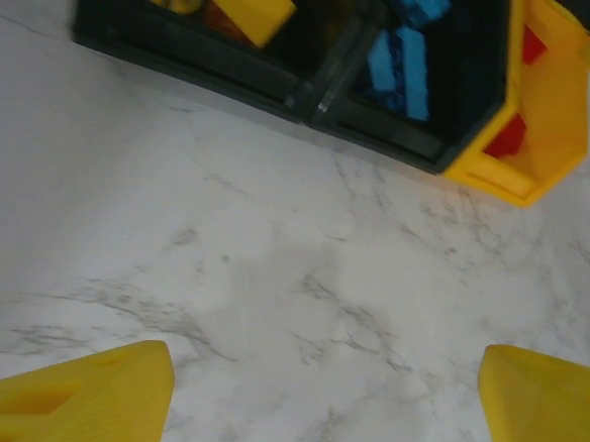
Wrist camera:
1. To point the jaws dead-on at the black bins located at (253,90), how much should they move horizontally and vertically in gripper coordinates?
Left: 4.0 centimeters / up: 3.9 centimeters.
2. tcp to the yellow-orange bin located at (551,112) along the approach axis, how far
About 29.3 centimeters.
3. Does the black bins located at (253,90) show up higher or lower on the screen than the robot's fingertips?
Higher.
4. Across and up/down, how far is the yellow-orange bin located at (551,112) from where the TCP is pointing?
Right: 19.6 centimeters / up: 0.1 centimeters.
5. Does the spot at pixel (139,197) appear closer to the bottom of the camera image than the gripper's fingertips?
No.
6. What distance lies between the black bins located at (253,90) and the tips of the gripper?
About 16.2 centimeters.
